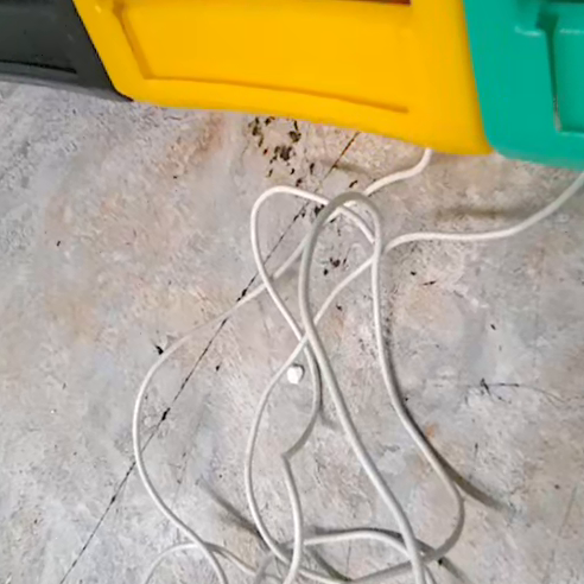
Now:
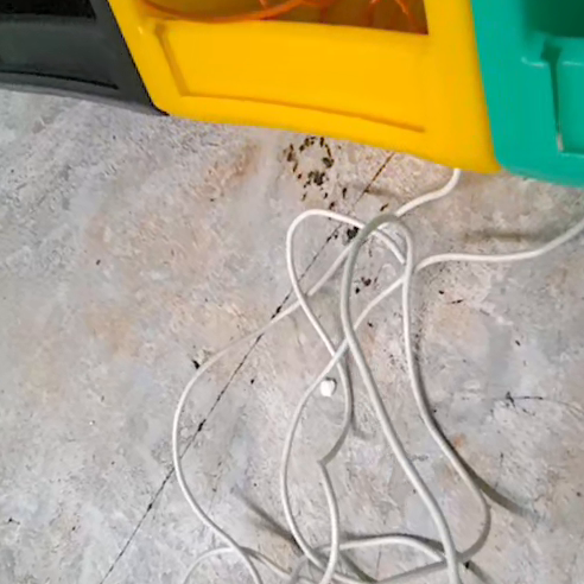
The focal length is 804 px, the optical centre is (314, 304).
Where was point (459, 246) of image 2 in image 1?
[432, 224]
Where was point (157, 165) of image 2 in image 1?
[118, 141]
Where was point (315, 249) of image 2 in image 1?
[281, 229]
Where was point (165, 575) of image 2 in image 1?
[129, 570]
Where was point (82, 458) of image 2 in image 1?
[44, 449]
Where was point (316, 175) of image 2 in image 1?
[282, 149]
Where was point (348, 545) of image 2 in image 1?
[316, 540]
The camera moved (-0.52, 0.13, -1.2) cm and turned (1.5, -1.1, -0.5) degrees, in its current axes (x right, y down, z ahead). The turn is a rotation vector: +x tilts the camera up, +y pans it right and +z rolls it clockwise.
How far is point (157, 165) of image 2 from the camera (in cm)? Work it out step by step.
Same point in image 1: (118, 141)
Lens distortion: small, but non-square pixels can throw off triangulation
Depth ≈ 29.5 cm
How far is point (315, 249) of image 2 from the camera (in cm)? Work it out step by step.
Same point in image 1: (281, 229)
Lens distortion: small
With the camera's turn undone = (281, 229) rotated by (-1.5, 1.1, 0.5) degrees = (297, 250)
Shift in x = 297 - 315 = -18 px
Pixels from centre = 297 - 314 = -17 px
Depth = (focal length · move right - pixels from centre · move ahead) / shift = (804 · (-0.52) - (-17) · (-1.2)) / (-18) = (-418.08 - 20.4) / (-18) = -438.48 / (-18) = 24.4 cm
